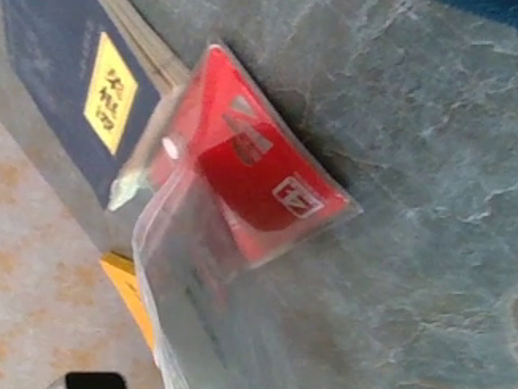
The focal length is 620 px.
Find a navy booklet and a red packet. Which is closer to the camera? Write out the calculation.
Navy booklet: at (102, 78), depth ≈ 30.7 cm
Red packet: at (278, 197), depth ≈ 25.9 cm
Compare the depths: 25.9 < 30.7
Closer: red packet
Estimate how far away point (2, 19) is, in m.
0.42
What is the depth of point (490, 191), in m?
0.18
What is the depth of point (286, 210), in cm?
26.3
